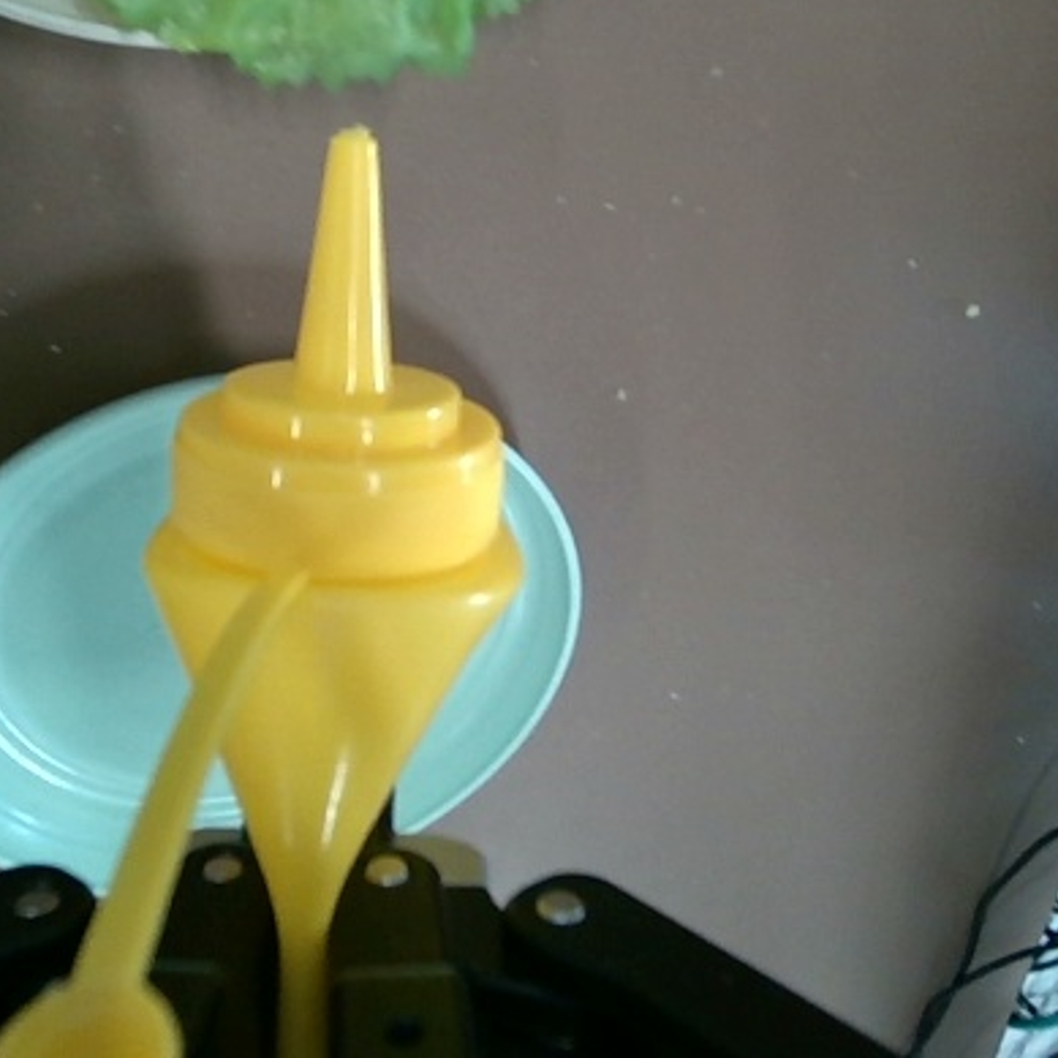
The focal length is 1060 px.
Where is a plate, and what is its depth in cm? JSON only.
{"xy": [28, 670], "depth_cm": 30.1}
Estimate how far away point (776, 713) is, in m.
0.433
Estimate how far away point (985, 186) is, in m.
0.319
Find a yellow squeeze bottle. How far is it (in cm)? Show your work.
Position in the image: (341, 466)
Opposite edges: (160, 525), (469, 653)
Size in the image = √((469 - 160)² + (653 - 525)²) = 334 px
True size ≈ 4.1 cm
Distance = focal length · true size / size in the image = 1060 · 4.1 / 334 = 13.0 cm
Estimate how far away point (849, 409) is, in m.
0.352
